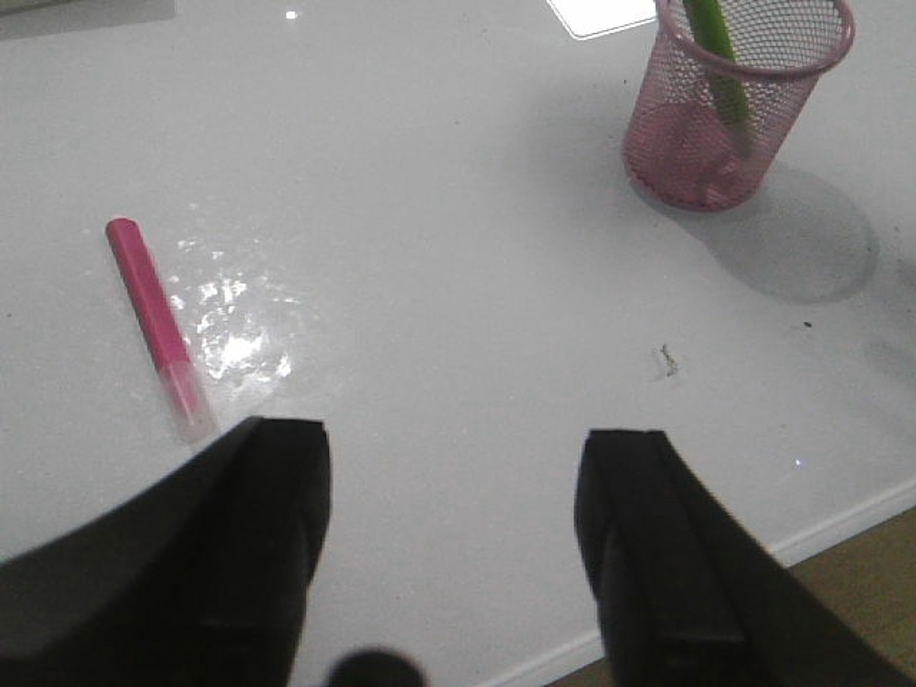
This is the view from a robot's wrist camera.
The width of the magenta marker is 0.016 meters.
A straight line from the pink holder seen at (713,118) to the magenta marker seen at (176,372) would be 0.277 meters long.
